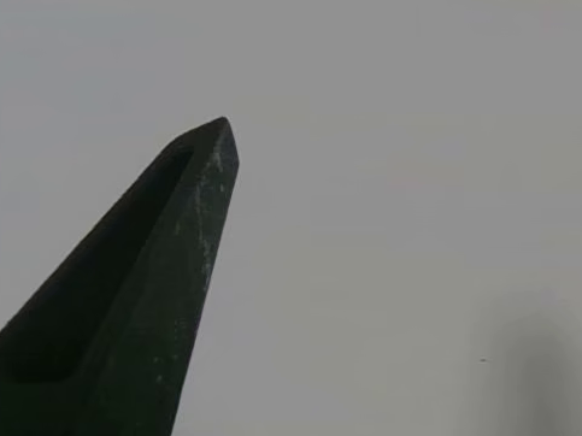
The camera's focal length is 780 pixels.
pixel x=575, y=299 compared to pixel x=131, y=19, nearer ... Pixel x=575, y=299
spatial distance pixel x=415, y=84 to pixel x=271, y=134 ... 5.2 centimeters
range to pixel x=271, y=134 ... 26.0 centimeters
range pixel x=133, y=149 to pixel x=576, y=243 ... 14.5 centimeters
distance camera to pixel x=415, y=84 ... 26.4 centimeters
